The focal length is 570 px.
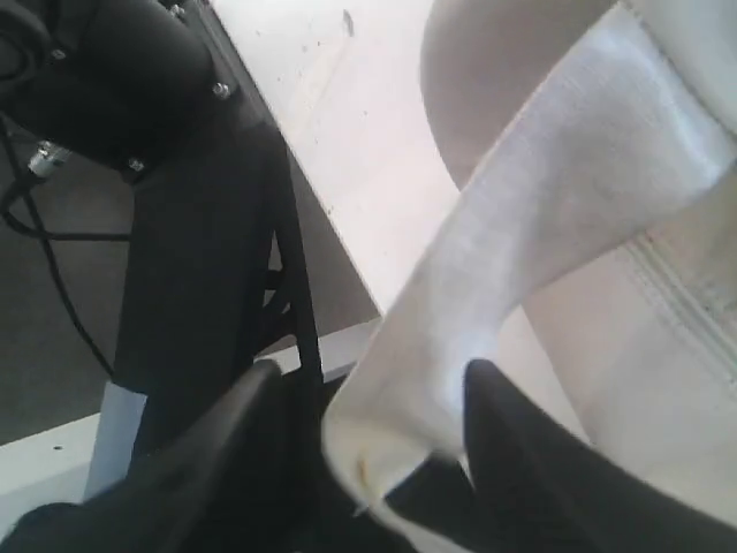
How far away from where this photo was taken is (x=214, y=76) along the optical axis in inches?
14.24

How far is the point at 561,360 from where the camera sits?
24.0 centimetres

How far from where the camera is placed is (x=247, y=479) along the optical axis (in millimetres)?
98

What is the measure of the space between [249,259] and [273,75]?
122 mm

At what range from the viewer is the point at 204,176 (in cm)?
36.7

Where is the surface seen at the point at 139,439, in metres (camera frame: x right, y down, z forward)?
(-0.176, 0.143, 0.443)

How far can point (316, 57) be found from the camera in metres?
0.358

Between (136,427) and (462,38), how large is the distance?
0.807 feet

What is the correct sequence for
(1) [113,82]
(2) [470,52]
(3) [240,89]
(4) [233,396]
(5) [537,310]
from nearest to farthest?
(4) [233,396], (2) [470,52], (5) [537,310], (1) [113,82], (3) [240,89]

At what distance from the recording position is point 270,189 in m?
0.368

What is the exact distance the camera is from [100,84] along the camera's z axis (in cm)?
30.9

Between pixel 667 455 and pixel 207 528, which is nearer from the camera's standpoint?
pixel 207 528

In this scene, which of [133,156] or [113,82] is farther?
[133,156]

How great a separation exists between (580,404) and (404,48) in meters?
0.216

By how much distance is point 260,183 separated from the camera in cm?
36.0

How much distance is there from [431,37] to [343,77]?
5.39 inches

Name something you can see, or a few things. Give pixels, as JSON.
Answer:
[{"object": "pale woven strap", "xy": [542, 220]}]

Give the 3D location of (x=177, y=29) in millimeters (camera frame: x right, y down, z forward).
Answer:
(-113, -134, 341)
